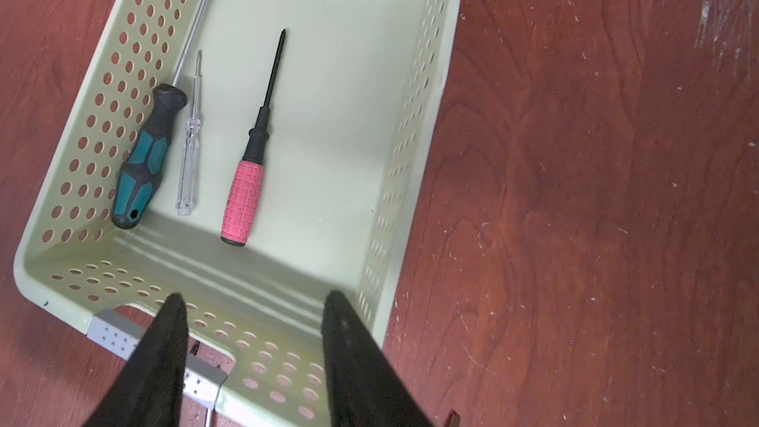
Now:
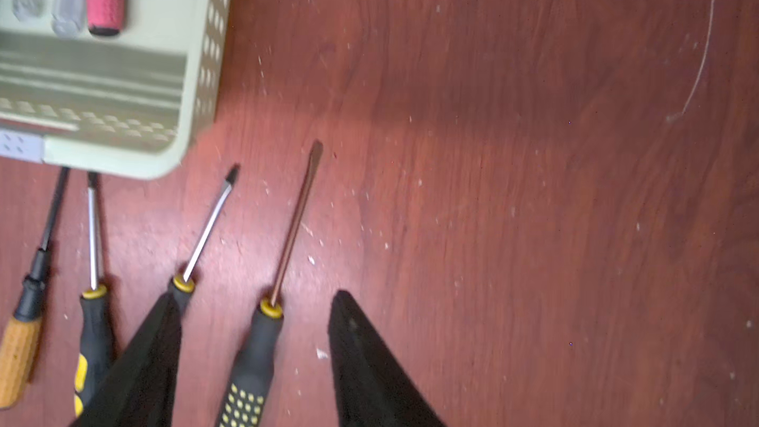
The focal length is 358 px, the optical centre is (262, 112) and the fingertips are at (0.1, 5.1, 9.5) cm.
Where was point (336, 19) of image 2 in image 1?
[479, 281]
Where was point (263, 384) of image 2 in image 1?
out of view
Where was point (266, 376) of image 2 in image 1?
out of view
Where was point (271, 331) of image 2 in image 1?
out of view
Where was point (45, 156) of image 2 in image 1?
[217, 406]
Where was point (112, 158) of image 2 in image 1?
[270, 425]
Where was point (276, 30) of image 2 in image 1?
[414, 277]
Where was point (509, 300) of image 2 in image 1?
out of view
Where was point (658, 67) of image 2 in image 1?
out of view
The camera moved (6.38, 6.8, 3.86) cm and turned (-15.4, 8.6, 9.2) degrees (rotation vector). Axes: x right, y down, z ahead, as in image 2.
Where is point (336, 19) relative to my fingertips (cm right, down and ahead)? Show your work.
Same point in image 1: (479, 281)
Lens distortion: small, but non-square pixels can throw off triangulation
Depth ≈ 22.1 cm
Right of the camera ≈ 4.6 cm
Down from the camera ≈ -5.3 cm
From the fingertips = (right, down, depth) - fingertips = (4.6, -5.3, 22.1) - (0.1, 5.1, 9.5) = (4.5, -10.4, 12.6) cm
Would closing now pinch that exact spot? no
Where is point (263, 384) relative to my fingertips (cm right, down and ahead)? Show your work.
Same point in image 1: out of view, so can't triangulate
Depth ≈ 21.0 cm
Right of the camera ≈ 0.1 cm
Down from the camera ≈ 14.9 cm
From the fingertips = (right, down, depth) - fingertips = (0.1, 14.9, 21.0) - (0.1, 5.1, 9.5) = (0.0, 9.8, 11.5) cm
Would closing now pinch that exact spot? no
